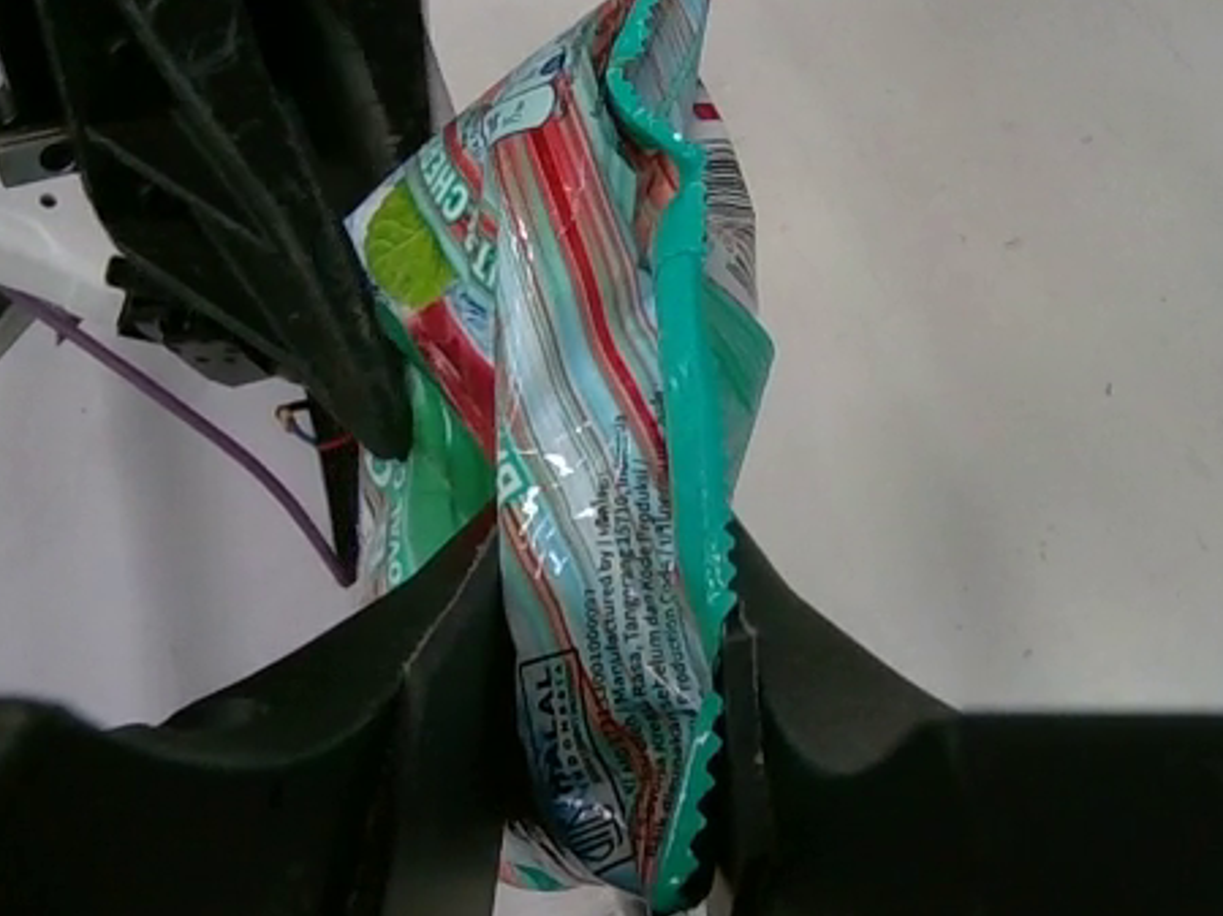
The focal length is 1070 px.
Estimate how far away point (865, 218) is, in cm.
42.4
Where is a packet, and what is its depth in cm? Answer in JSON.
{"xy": [558, 254], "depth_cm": 12.3}
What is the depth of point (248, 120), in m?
0.156
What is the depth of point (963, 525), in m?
0.363
